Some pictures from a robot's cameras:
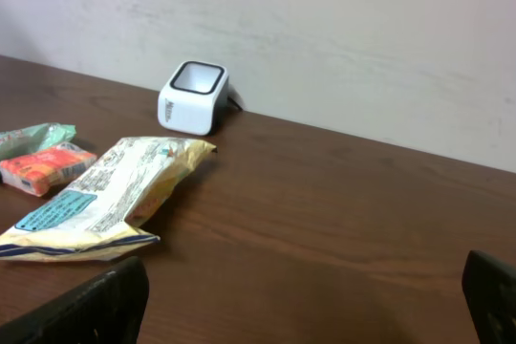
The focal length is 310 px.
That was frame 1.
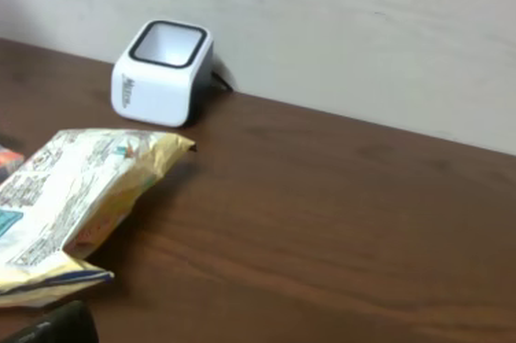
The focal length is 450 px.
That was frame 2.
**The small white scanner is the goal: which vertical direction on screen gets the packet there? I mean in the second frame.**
up

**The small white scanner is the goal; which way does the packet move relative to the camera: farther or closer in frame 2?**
farther

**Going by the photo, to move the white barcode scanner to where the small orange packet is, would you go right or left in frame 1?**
left

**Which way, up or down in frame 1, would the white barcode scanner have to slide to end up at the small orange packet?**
down

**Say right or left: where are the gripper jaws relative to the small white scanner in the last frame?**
right

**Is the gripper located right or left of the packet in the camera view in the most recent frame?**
right

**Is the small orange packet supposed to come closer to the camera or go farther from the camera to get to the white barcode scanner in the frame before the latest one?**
farther

